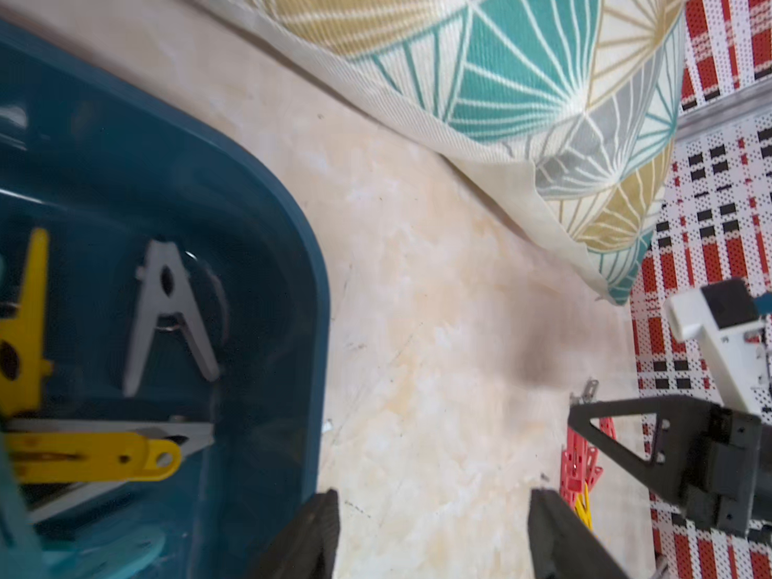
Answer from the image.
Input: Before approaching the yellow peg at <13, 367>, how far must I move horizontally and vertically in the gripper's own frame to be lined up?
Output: Move the gripper 13.1 centimeters left and 2.4 centimeters up.
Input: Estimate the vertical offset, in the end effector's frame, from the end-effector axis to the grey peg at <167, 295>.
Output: In the gripper frame, the vertical correction needed to align with the grey peg at <167, 295> is 3.0 centimeters up.
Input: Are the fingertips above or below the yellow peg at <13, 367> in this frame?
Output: In the frame, the fingertips are below the yellow peg at <13, 367>.
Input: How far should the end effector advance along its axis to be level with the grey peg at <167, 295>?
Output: The grey peg at <167, 295> is 6.5 centimeters ahead.
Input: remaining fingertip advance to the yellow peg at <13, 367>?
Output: About 2.8 centimeters.
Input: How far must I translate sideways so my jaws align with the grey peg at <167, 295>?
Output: 10.5 centimeters left.
